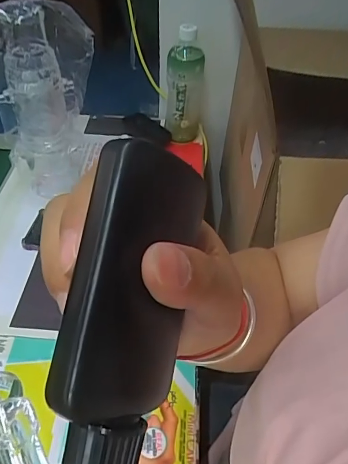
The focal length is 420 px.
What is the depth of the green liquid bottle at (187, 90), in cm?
73.6
